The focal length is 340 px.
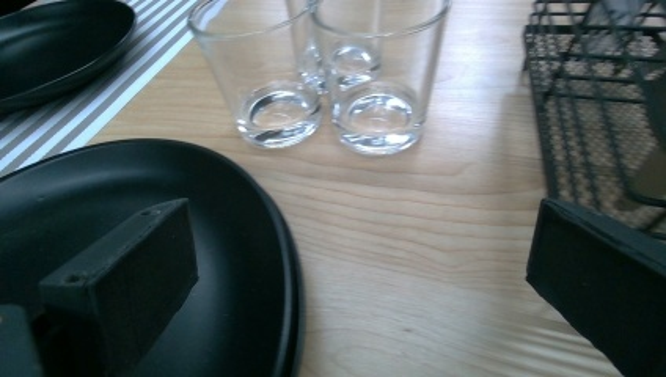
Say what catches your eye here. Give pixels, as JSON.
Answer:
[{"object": "glasses", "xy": [376, 69]}]

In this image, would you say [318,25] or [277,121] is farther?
[277,121]

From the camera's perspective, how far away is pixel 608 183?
7.63 inches

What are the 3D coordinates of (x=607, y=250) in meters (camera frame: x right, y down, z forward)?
(0.056, 0.012, 0.068)

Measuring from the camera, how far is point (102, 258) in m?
0.061

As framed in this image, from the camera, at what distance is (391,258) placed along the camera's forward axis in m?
0.179

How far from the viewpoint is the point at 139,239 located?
67 mm

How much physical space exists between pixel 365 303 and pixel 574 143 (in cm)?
16.9

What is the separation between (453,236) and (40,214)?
0.232 m

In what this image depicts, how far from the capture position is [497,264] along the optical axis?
0.170m

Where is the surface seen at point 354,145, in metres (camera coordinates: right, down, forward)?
(0.015, -0.029, 0.226)

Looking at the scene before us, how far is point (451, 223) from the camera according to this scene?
188mm

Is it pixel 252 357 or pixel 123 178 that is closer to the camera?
pixel 252 357

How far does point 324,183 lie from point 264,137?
2.12 inches

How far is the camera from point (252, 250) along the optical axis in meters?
0.158

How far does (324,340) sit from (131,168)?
0.149 meters

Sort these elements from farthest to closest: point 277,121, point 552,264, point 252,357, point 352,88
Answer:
point 277,121
point 352,88
point 252,357
point 552,264

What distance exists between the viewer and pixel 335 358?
0.150 meters
